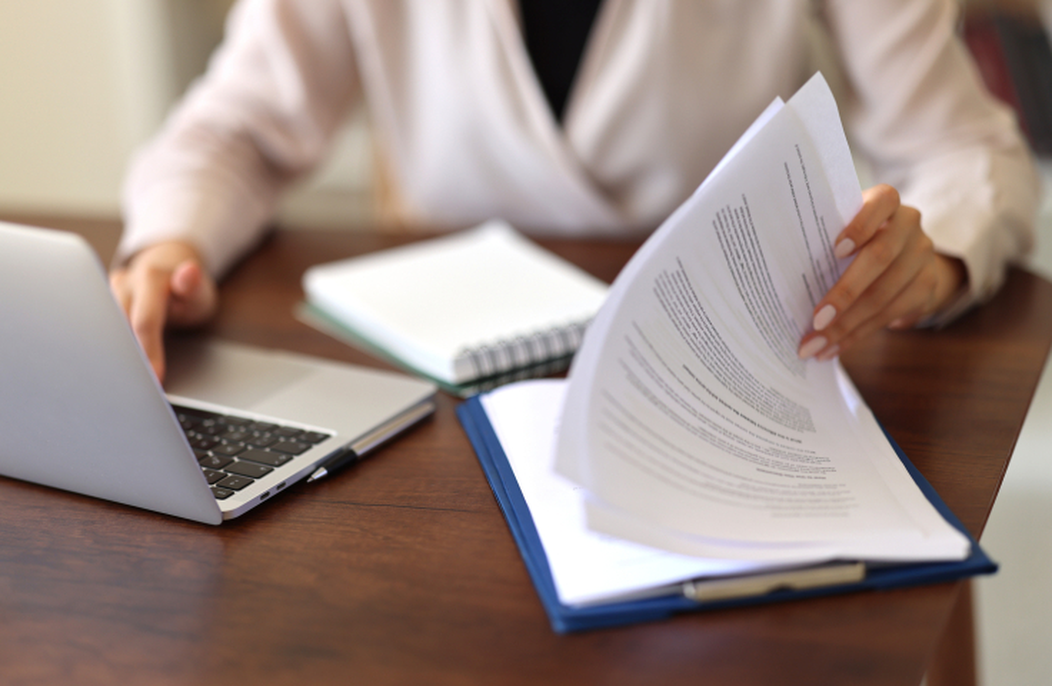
The pen at [372, 440] has a width of 0.9 centimeters.
The depth of the pen at [372, 440] is 80.1 centimeters.
Looking at the sheet of paper at [736, 373] and the spiral notebook, what sits nearer the lens is the sheet of paper.
The estimated depth of the laptop keyboard from the camera is 78.2 centimeters.
